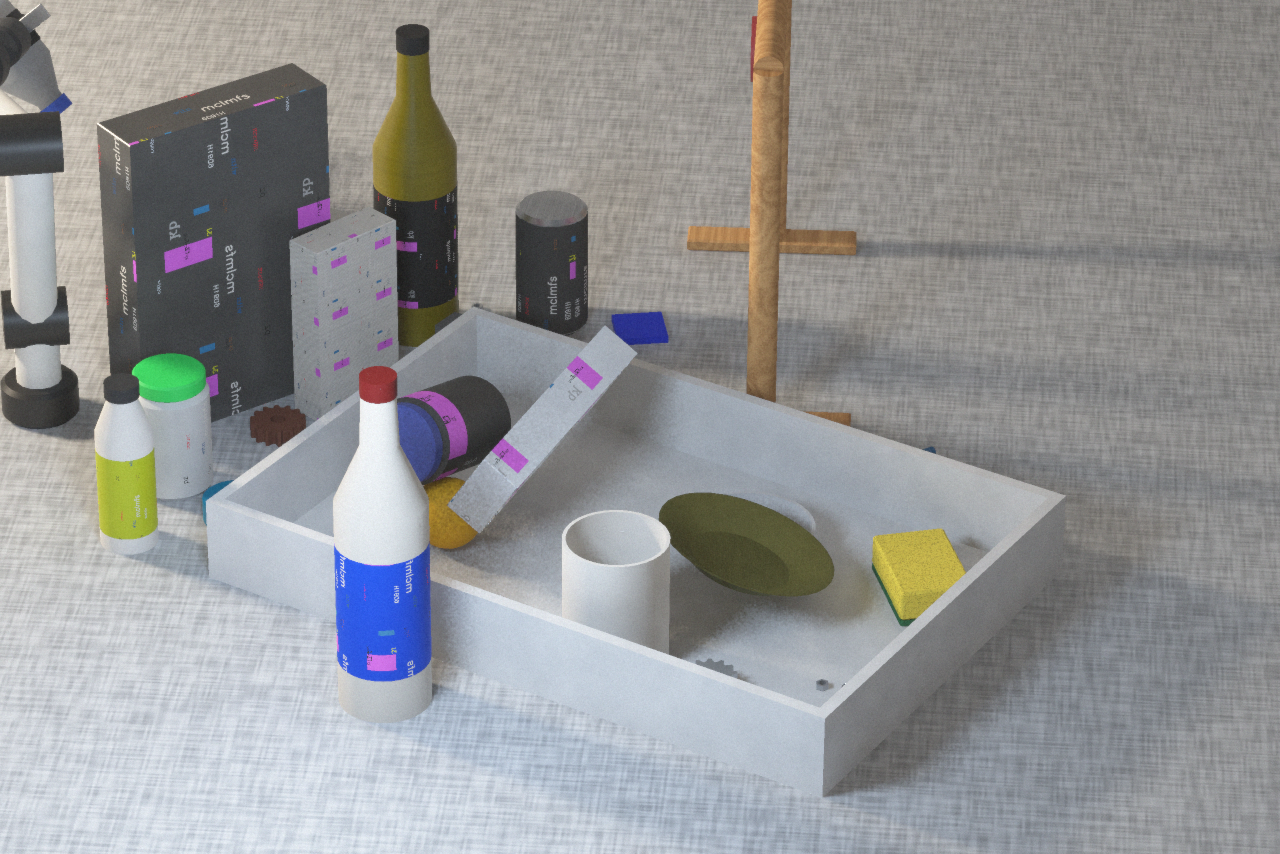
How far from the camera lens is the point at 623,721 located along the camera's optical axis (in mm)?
3929

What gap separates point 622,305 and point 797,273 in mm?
176

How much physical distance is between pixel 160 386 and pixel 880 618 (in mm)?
648

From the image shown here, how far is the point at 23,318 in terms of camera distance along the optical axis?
4.280m

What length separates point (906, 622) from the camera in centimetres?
405.4

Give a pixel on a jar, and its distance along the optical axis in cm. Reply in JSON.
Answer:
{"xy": [451, 426], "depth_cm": 410.0}

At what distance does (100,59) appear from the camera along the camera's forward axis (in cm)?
497.2

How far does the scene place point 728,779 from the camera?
12.690 ft

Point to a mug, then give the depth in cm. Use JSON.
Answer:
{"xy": [618, 576], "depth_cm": 392.3}

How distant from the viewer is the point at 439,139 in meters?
4.377

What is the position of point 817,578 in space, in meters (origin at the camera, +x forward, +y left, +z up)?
(4.049, -0.147, -0.126)

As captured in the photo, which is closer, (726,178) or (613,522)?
(613,522)

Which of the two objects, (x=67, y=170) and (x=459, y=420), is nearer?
(x=459, y=420)

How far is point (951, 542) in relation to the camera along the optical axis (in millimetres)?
4172

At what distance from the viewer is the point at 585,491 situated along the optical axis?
166.95 inches

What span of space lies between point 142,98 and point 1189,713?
4.747 feet

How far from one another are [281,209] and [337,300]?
0.307ft

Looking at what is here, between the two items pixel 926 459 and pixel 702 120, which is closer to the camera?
pixel 926 459

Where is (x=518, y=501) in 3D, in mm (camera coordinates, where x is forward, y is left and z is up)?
(4225, 105, -64)
